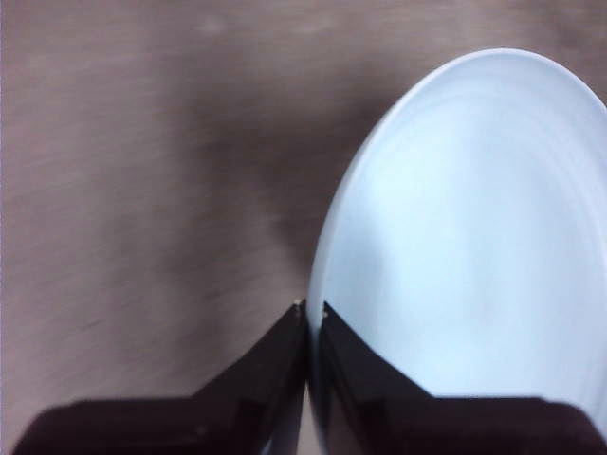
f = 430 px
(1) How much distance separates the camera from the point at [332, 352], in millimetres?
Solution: 97 mm
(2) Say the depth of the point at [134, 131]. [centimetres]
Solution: 31 cm
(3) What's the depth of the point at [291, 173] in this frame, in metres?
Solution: 0.31 m
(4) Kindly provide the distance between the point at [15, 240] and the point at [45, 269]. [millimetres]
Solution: 29 mm
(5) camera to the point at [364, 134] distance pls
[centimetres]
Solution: 31 cm
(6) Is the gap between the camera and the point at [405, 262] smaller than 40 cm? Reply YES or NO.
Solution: YES
